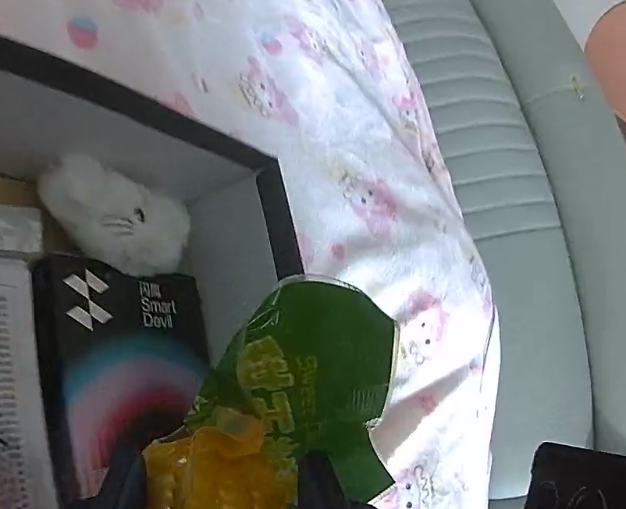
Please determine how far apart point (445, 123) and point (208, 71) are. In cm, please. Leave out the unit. 57.7
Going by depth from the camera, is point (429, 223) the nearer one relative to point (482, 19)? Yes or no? yes
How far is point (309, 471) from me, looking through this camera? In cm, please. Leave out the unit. 10.3
